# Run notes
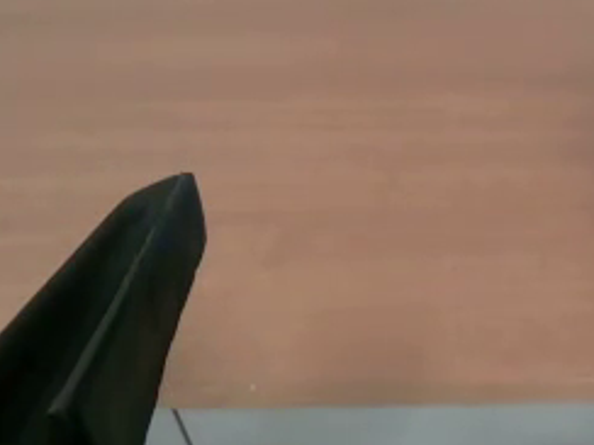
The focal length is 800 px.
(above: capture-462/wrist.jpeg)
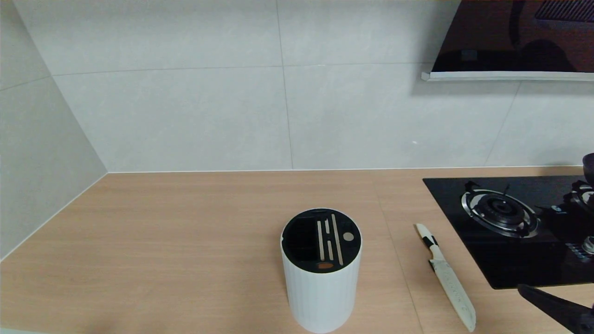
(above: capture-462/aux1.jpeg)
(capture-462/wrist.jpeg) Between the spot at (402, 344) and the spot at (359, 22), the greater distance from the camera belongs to the spot at (359, 22).
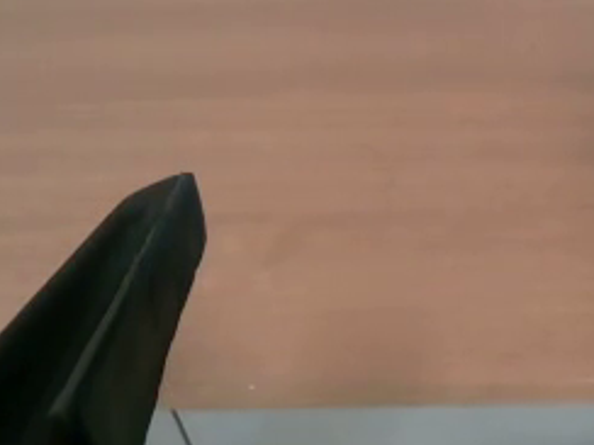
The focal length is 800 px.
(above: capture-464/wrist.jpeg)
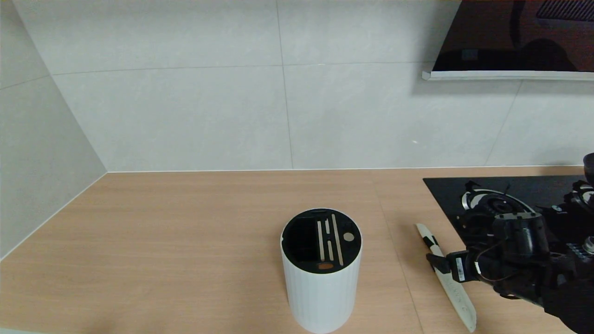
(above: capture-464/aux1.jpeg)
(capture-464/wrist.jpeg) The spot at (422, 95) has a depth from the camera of 53cm.
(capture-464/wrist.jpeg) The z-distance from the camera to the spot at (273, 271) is 42cm.
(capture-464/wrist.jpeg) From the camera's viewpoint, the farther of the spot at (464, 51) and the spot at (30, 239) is the spot at (464, 51).
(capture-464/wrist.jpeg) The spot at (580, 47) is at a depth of 56cm.
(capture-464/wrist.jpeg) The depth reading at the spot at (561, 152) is 47cm.
